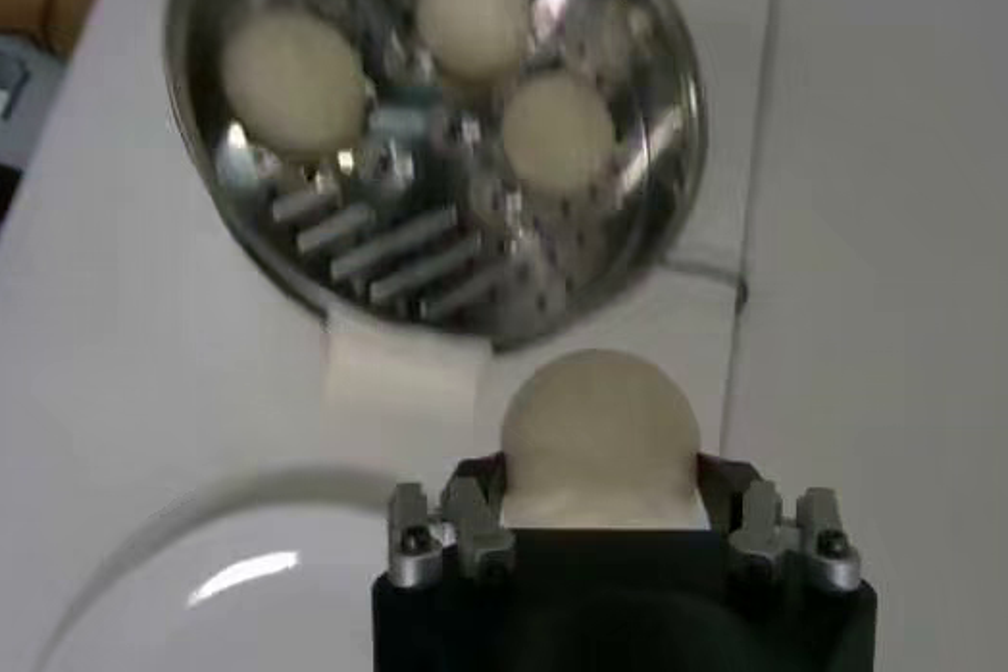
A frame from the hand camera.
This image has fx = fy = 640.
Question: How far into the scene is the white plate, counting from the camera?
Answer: approx. 17.5 inches

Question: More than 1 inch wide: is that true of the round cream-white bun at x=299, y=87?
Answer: yep

